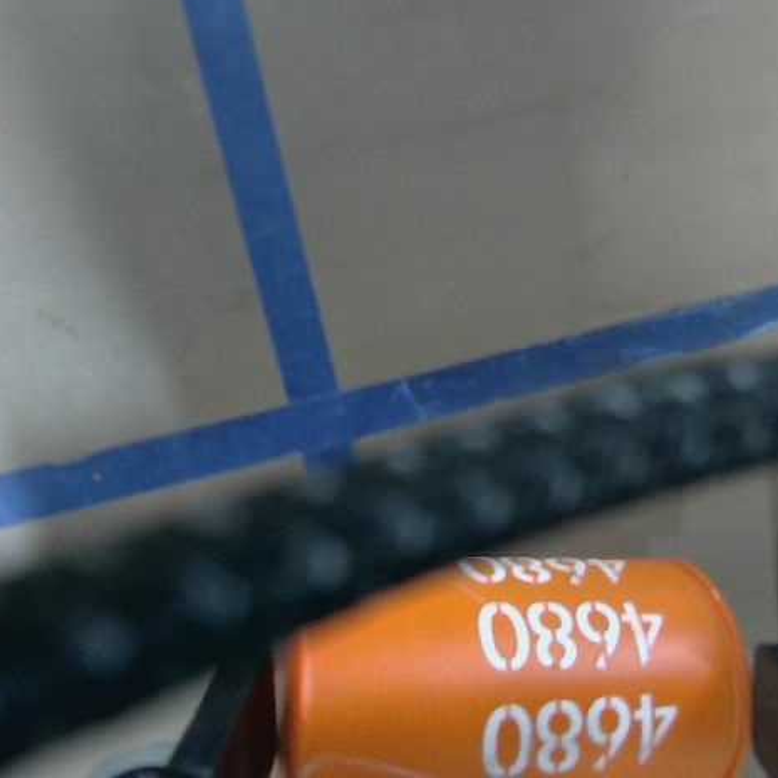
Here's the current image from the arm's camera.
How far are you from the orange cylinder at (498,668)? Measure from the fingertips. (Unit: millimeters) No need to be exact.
about 39 mm

